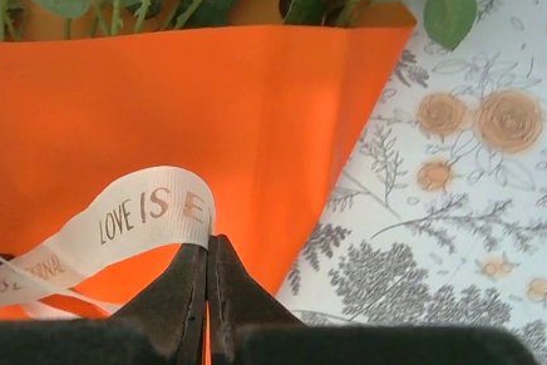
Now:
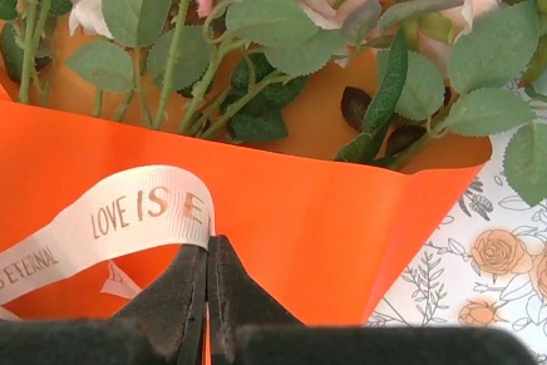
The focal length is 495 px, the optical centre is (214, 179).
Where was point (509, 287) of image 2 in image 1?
[458, 144]
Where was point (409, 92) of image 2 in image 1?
out of view
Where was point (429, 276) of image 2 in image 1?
[384, 147]
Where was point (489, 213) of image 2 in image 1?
[426, 81]
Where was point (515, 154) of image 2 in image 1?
[432, 14]
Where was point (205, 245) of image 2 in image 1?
on the gripper
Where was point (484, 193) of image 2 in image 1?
[418, 63]
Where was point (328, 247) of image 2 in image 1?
[274, 100]
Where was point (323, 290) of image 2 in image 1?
[278, 144]
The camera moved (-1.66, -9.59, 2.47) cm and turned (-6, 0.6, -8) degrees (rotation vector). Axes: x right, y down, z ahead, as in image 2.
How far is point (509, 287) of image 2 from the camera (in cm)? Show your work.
Match in image 1: (458, 144)
Lens distortion: small
With the camera's turn undone = (458, 144) rotated by (6, -0.6, 8) degrees = (460, 126)
Shift in y = 126 - 287 = -161 px
Pixels from centre = 126 - 179 = -53 px
Depth = (focal length * move down - pixels from centre * move ahead) / shift = (495 * (-9.59) - (-53) * 2.47) / (-161) = (-4747.05 - (-130.91)) / (-161) = -4616.14 / (-161) = 28.7 cm
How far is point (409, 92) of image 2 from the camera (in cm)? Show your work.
Match in image 1: out of view, so can't triangulate
Depth by eye ≈ 24.8 cm
